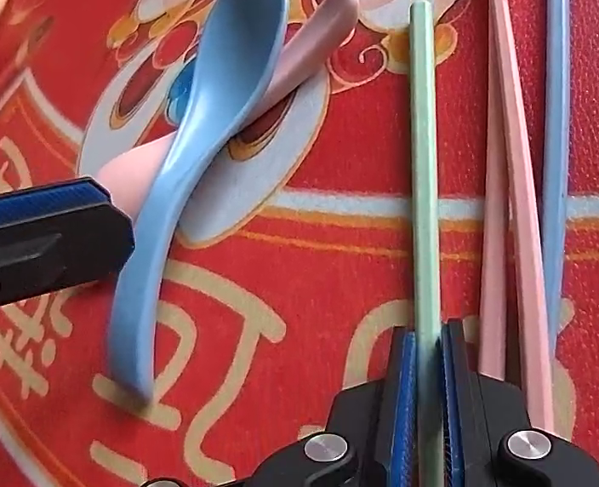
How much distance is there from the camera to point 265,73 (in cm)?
16.0

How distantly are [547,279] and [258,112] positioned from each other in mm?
109

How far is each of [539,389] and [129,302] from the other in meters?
0.115

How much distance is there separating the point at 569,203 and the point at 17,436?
22.3cm

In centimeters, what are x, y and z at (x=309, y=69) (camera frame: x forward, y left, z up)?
(17.1, -0.2, 5.8)

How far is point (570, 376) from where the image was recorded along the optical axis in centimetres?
10.7

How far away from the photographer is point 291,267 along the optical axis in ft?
0.501

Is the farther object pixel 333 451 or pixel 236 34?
pixel 236 34

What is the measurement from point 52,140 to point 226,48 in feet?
0.424

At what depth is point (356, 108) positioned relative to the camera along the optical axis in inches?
6.38

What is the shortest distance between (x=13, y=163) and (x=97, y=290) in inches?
4.97

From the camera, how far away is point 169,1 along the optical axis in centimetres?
24.3

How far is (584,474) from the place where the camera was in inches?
2.50

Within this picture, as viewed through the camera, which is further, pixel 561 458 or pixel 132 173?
pixel 132 173

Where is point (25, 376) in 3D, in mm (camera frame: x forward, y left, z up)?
(198, 120, -55)

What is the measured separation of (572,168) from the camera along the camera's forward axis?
12.3cm

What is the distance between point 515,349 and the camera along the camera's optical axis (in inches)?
4.42

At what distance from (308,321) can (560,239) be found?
7.0 centimetres

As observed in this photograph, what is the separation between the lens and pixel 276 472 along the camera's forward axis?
7.6 cm

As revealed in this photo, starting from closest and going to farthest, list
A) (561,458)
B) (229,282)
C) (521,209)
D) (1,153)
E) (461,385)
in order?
(561,458)
(461,385)
(521,209)
(229,282)
(1,153)

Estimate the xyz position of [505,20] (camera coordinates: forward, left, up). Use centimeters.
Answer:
(13.6, -5.8, 6.6)

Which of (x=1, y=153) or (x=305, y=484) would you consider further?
(x=1, y=153)

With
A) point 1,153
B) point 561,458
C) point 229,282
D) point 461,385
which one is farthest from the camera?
point 1,153
